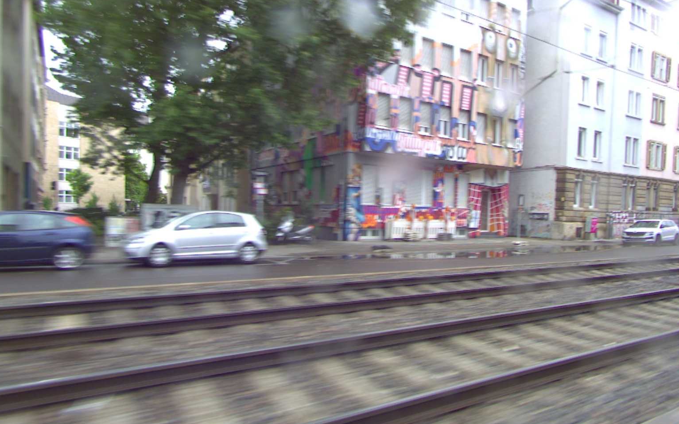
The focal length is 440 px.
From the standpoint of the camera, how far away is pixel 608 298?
772cm

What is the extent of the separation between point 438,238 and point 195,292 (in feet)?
59.1

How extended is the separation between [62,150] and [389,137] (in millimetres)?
75783

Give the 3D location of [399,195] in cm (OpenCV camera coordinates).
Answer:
(325, -86, 2397)

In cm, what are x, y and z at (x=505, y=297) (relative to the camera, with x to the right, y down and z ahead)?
(294, 145, 788)

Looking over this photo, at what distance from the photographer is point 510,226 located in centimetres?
3168

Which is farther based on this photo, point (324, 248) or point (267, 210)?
point (267, 210)

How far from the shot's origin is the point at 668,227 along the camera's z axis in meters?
28.4

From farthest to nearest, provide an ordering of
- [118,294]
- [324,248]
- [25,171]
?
[25,171], [324,248], [118,294]

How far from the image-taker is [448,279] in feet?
31.8

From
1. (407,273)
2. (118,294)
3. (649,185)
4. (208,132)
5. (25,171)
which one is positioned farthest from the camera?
(649,185)

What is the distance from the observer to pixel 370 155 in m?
22.8

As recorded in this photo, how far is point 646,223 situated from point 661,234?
4.24 ft

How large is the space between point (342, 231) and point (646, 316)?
16.1 m

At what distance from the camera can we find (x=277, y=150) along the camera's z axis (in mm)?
28501

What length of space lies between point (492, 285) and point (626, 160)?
30611mm

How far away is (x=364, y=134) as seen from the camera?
70.0 ft

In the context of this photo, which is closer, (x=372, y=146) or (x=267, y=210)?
(x=372, y=146)

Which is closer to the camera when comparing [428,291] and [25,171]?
[428,291]

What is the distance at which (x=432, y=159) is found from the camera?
83.2 feet

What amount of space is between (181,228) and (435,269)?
6960 mm

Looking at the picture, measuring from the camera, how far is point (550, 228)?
29.2m

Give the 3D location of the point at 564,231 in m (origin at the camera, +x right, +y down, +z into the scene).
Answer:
(14.49, 1.23, 28.88)
